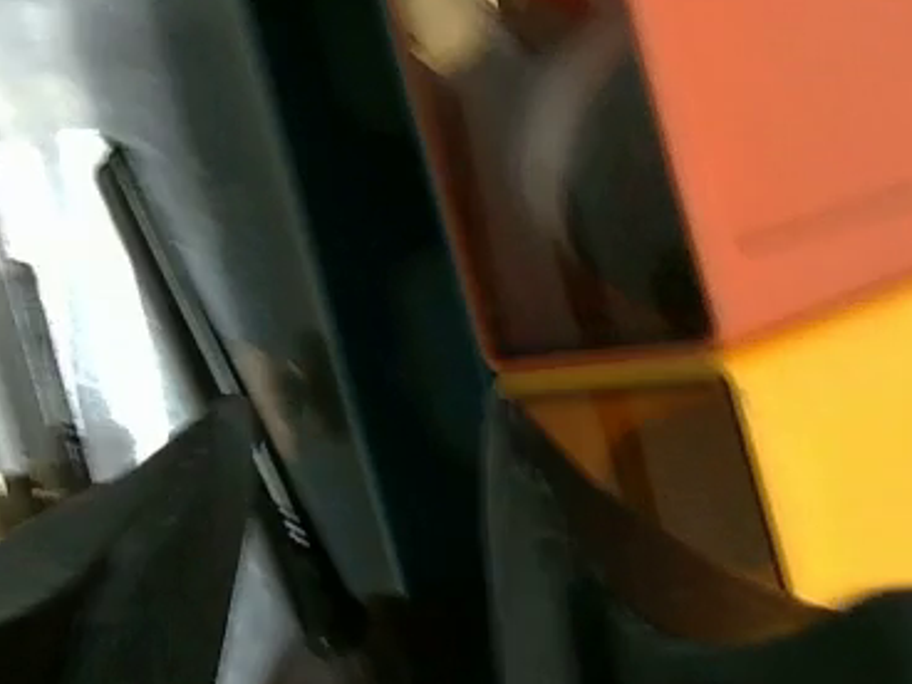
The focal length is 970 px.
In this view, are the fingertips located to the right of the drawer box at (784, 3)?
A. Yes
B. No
B. No
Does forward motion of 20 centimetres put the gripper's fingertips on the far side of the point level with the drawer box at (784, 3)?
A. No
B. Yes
B. Yes
